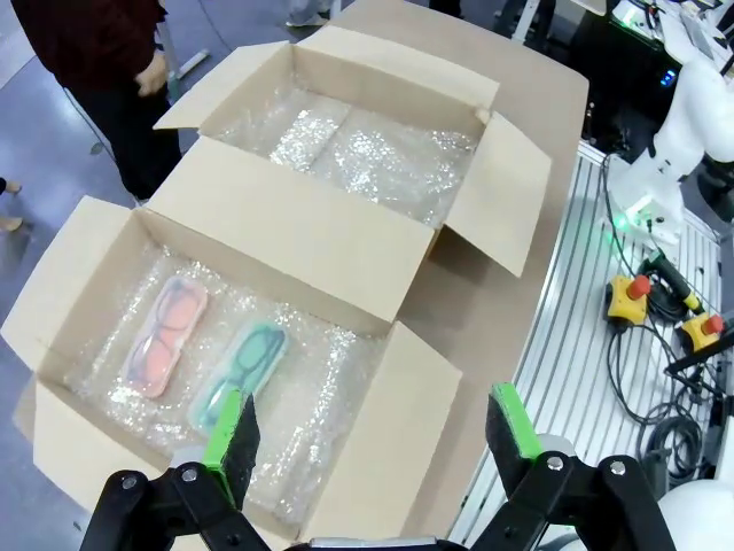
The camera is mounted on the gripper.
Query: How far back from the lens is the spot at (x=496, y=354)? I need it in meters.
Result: 0.53
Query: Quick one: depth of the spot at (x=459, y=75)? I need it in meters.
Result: 0.63
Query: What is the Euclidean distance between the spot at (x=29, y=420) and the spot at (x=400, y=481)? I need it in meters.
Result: 0.51
